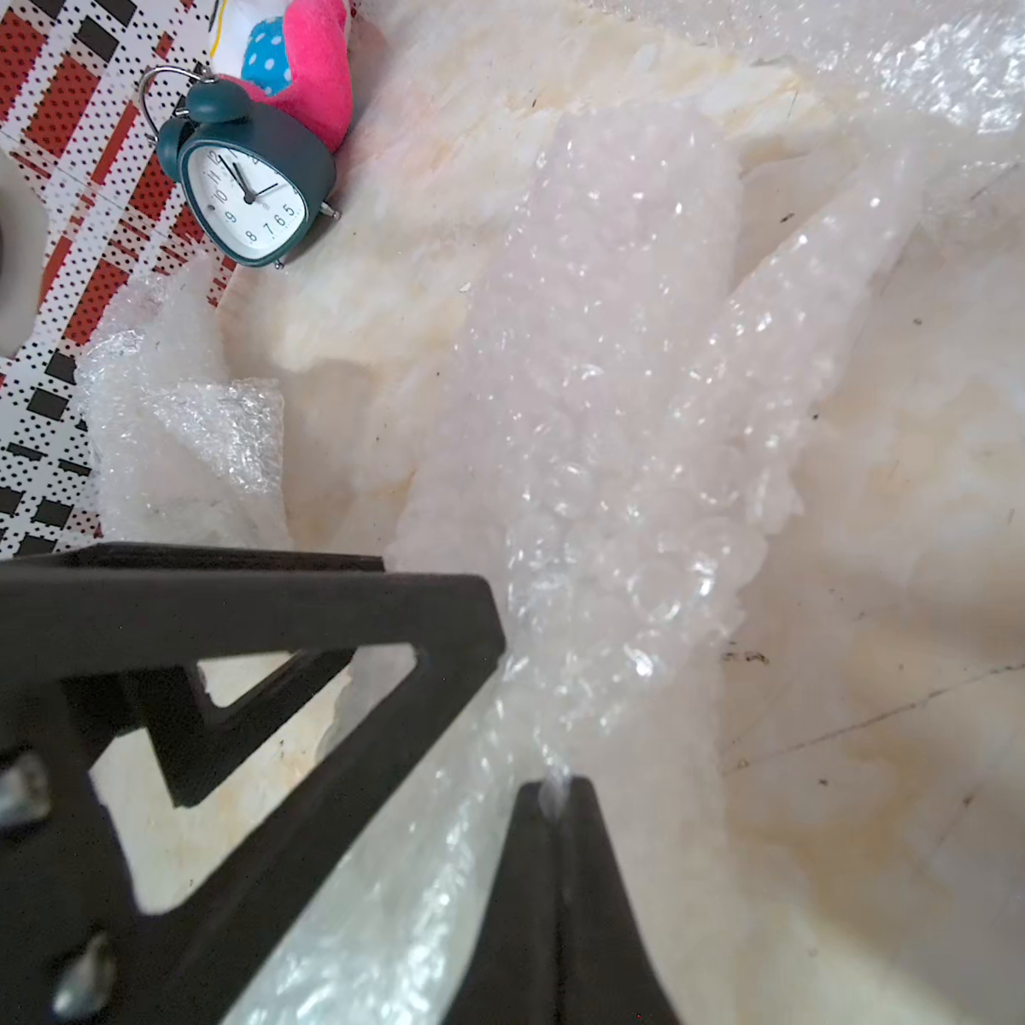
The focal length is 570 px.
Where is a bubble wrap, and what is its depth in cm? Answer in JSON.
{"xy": [183, 429], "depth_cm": 29.6}
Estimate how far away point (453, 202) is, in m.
0.318
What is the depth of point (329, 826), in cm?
8.5
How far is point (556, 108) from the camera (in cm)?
28.9
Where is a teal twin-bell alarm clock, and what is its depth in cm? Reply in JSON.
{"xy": [251, 165], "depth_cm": 36.4}
